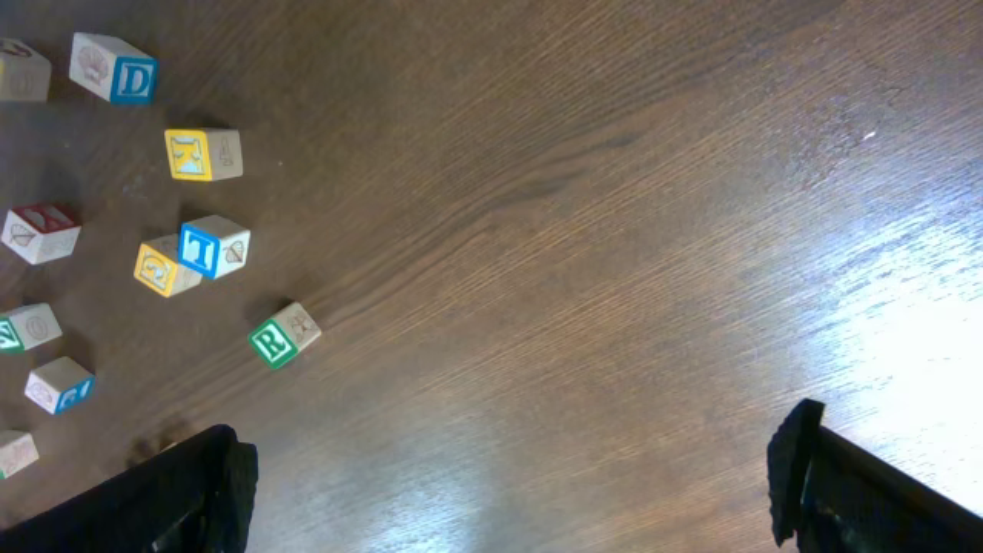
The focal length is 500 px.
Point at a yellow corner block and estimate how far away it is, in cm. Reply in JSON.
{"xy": [189, 160], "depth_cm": 31.0}
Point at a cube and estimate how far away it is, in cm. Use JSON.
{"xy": [284, 335], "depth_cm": 33.7}
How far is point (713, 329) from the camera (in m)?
0.300
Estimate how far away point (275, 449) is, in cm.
41.4
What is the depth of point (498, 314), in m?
0.328
